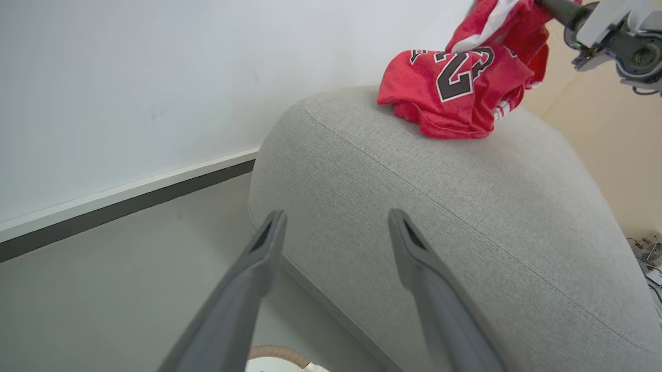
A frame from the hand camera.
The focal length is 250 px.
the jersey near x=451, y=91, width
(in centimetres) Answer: The width across the jersey near x=451, y=91 works out to 11.0 centimetres.
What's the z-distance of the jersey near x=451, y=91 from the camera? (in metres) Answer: The jersey near x=451, y=91 has a depth from the camera of 0.329 metres.
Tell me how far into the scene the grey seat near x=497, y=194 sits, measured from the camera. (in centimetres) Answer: The grey seat near x=497, y=194 appears at a camera distance of 28.8 centimetres.
